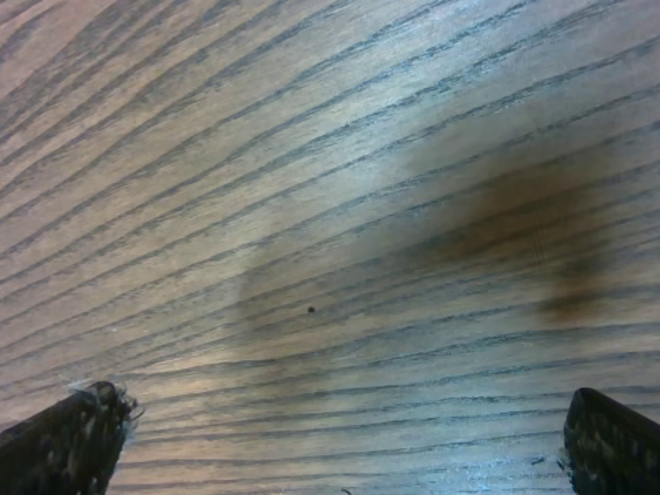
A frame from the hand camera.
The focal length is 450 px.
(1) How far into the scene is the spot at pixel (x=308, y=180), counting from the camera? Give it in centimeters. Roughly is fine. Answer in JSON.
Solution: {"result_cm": 13}
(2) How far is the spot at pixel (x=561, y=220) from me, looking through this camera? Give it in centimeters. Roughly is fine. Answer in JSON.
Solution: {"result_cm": 11}
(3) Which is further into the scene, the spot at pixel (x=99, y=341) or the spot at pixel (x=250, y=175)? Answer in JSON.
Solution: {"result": "spot at pixel (x=99, y=341)"}
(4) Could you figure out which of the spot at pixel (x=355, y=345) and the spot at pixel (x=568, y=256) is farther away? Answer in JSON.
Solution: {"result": "spot at pixel (x=355, y=345)"}
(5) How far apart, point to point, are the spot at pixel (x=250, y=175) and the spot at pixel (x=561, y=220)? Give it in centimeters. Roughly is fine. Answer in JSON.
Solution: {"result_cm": 9}
